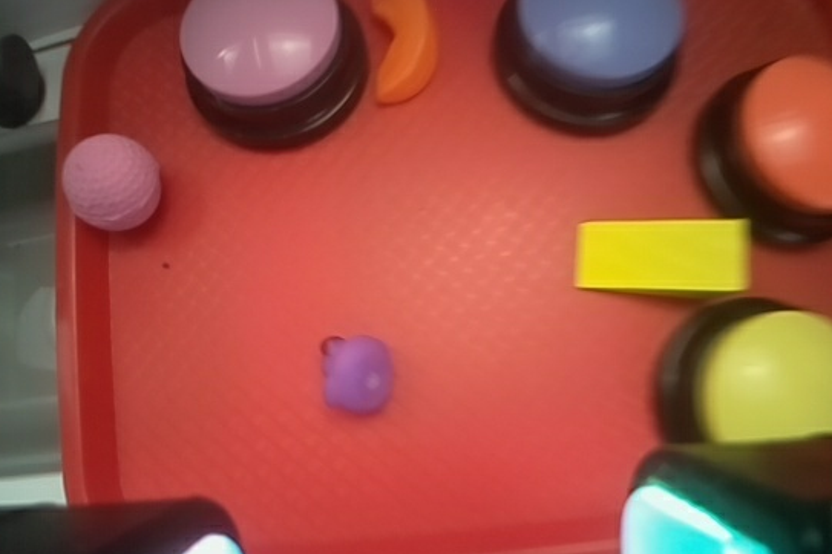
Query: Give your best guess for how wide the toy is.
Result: 1.1 in
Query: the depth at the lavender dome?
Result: 8.1 in
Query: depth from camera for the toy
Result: 7.9 in
